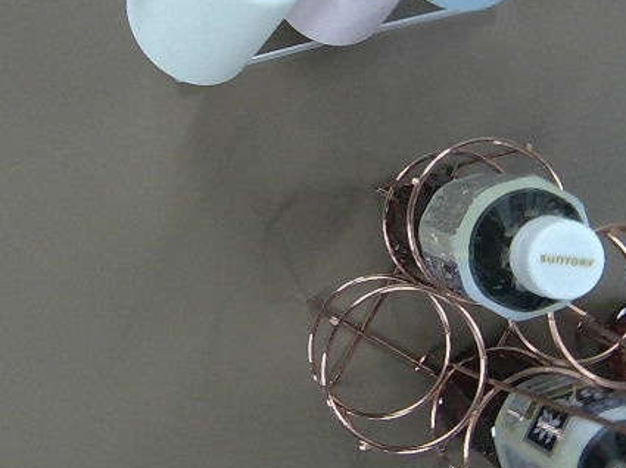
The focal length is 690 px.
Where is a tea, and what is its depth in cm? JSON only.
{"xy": [517, 247], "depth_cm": 29.8}
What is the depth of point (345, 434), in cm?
44.5
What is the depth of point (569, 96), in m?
0.463
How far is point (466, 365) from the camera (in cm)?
44.4
